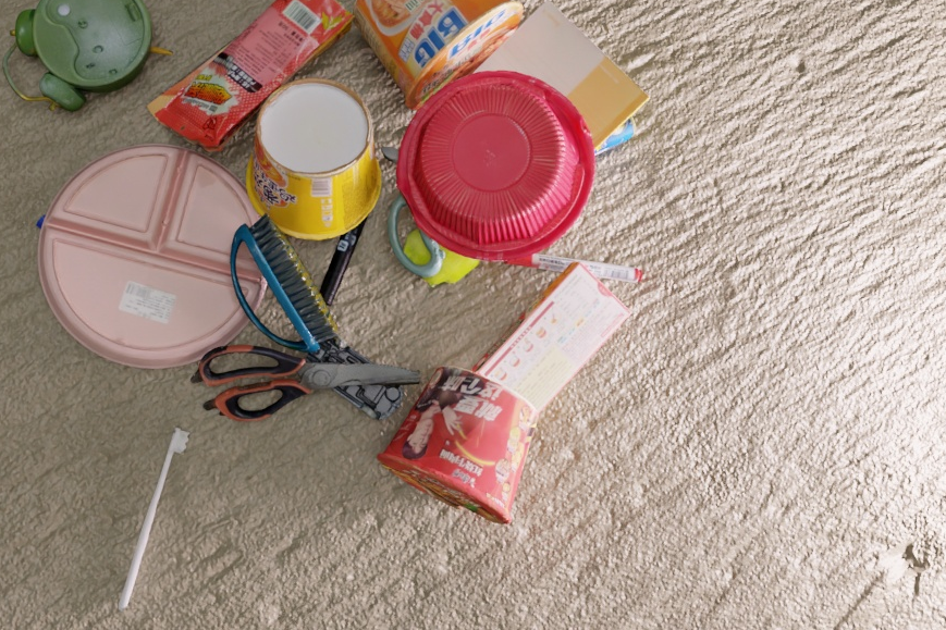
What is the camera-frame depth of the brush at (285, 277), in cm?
97.2
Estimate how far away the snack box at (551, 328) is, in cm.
101.4
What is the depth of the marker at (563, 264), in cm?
104.1
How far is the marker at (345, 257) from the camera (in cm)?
102.2
